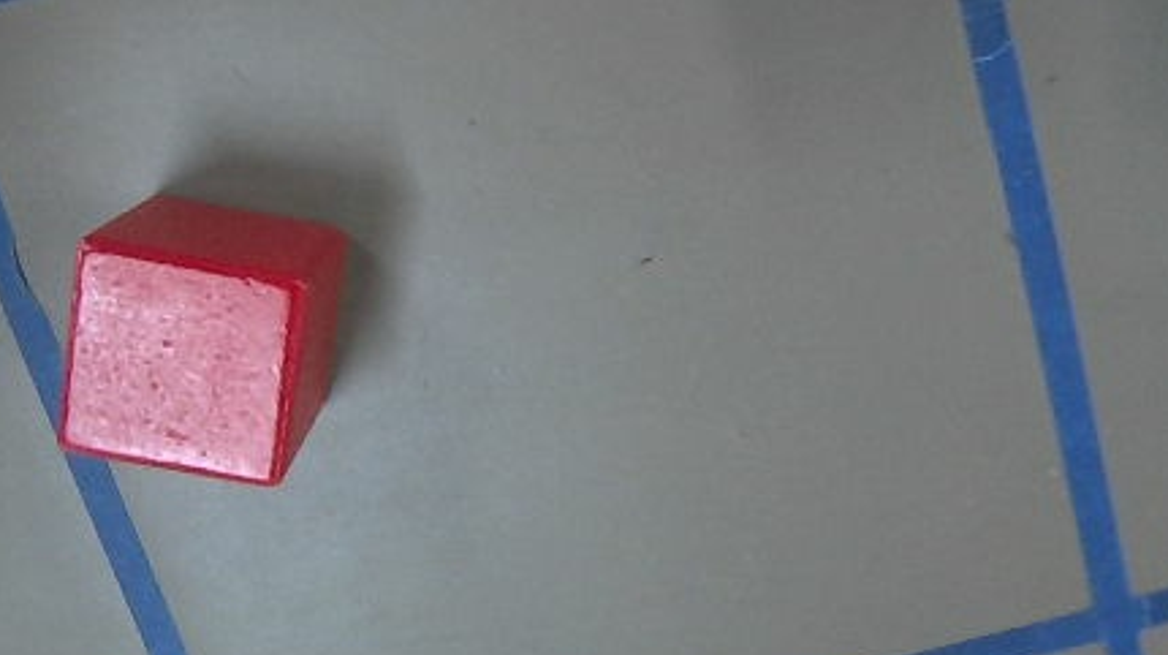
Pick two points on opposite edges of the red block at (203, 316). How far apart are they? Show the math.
Physical size ≈ 6.4 cm
Endpoints: (178, 469), (222, 207)
Size in pixels = √((222 − 178)² + (469 − 207)²) = 266 px
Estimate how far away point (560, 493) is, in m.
0.328
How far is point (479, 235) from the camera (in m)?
0.312
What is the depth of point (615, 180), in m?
0.308
